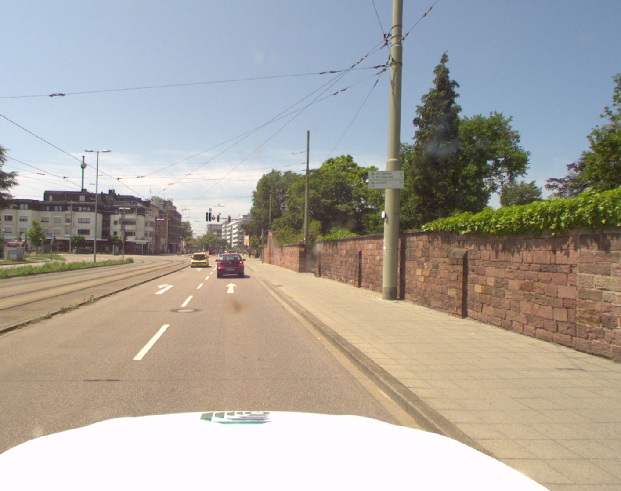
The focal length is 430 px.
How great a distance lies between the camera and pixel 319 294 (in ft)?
45.2

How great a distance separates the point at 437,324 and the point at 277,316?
3242 mm

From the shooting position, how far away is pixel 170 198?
107 feet

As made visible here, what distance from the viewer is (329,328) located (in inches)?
305

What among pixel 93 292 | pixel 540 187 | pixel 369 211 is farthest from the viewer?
pixel 540 187

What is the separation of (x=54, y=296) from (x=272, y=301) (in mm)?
7199

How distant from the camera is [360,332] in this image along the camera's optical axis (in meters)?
7.52

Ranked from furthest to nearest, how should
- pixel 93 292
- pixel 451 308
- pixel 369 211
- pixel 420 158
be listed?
pixel 369 211
pixel 420 158
pixel 93 292
pixel 451 308

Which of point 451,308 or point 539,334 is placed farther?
point 451,308

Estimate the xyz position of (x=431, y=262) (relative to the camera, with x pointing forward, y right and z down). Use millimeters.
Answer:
(11237, 2819, 418)

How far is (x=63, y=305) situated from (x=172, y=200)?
24.2m

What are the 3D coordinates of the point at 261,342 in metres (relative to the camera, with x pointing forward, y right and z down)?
(6.98, -0.86, 1.57)

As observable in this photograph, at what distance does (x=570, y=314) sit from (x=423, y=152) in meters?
18.8

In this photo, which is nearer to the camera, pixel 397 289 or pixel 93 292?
pixel 397 289

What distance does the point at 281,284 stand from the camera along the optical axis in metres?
18.1

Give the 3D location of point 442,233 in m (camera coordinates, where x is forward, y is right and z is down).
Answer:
(10.76, 2.93, -0.28)

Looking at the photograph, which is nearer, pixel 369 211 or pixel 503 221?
pixel 503 221

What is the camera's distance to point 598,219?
6.45 metres

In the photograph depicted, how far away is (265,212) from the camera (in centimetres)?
6224

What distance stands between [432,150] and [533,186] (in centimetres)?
4044

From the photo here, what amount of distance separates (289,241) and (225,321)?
28.4 metres

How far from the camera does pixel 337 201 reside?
52005 millimetres

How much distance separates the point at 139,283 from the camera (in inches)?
751
